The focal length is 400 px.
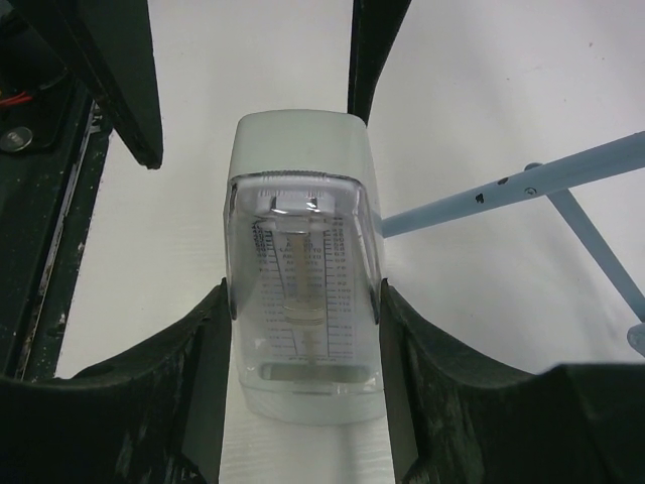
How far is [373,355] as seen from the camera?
15.9cm

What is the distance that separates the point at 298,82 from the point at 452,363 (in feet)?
1.25

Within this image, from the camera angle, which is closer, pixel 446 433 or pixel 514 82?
pixel 446 433

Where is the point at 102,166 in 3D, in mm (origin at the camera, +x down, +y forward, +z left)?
(-73, 368, 209)

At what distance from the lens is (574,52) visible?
0.42 metres

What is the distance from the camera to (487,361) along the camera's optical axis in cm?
8.0

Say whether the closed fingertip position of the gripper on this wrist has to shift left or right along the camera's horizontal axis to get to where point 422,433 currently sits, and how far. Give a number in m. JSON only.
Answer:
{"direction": "right", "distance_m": 0.026}

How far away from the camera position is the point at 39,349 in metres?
0.29

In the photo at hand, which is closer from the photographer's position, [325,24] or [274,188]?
[274,188]

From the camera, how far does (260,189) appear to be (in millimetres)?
103

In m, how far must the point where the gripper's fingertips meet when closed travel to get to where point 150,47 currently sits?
0.12

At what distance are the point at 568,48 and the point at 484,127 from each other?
0.16 meters

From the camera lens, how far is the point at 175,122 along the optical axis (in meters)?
0.38

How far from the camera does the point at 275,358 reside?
0.528 feet

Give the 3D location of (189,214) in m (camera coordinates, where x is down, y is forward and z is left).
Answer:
(-0.025, 0.332, 0.114)

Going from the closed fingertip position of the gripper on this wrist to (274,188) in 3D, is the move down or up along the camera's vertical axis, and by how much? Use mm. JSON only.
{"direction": "up", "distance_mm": 34}

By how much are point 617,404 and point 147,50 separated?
0.18 meters

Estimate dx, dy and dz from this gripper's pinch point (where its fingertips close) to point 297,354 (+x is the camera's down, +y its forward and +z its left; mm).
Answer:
(24, 7, 5)

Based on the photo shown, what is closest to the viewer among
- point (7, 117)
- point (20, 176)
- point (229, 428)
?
point (229, 428)

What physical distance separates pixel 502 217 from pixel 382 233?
0.12m

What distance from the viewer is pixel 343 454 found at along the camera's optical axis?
247mm

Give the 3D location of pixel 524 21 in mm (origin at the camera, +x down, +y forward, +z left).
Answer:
(-254, 446, -227)

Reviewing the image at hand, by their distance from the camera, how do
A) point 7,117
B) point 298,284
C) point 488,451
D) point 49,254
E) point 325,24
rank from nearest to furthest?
1. point 488,451
2. point 298,284
3. point 49,254
4. point 7,117
5. point 325,24

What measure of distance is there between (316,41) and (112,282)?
32.4cm

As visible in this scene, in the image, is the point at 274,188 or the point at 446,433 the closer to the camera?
the point at 446,433

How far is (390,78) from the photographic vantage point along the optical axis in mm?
404

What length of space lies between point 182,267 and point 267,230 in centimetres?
22.3
